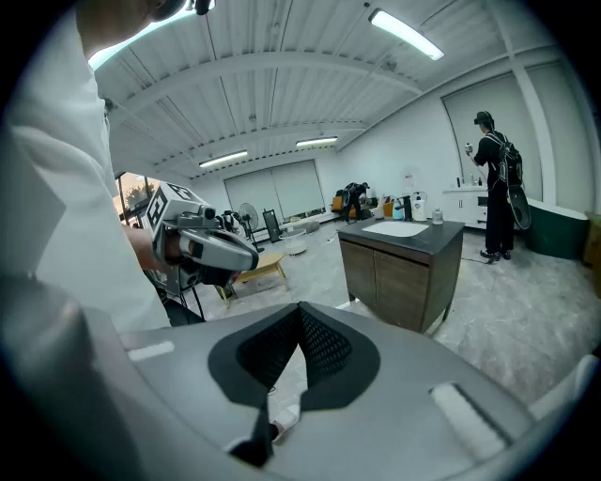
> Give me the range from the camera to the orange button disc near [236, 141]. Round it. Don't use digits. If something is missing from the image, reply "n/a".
n/a
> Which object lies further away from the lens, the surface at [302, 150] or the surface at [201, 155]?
The surface at [302, 150].
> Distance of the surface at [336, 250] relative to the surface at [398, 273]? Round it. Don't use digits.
Two hundred four centimetres.
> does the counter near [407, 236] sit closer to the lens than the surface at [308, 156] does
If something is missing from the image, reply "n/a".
Yes.
